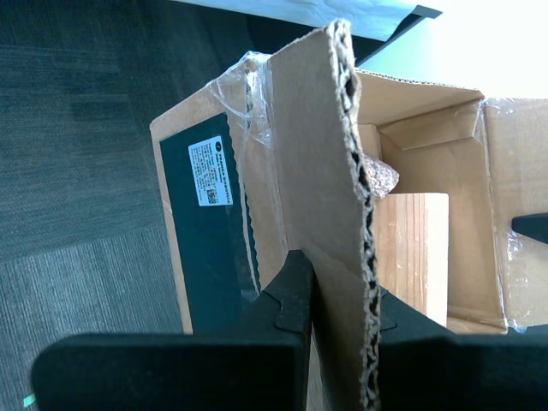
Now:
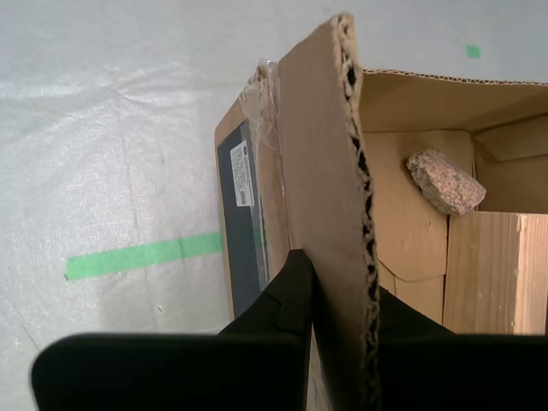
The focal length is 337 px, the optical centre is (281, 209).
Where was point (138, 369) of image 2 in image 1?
on the gripper
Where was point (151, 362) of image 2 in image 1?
on the gripper
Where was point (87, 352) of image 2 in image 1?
on the gripper
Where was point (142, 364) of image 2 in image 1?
on the gripper
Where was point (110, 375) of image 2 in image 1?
on the gripper
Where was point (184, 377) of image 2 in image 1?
on the gripper
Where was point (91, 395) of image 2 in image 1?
on the gripper
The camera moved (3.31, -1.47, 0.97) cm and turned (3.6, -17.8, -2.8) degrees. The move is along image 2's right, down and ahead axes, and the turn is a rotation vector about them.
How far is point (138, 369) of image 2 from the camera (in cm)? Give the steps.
In image 1: it moves with the camera, so can't triangulate
Depth: about 3.4 cm
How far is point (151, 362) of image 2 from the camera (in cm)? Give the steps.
In image 1: it moves with the camera, so can't triangulate
Depth: about 3.3 cm
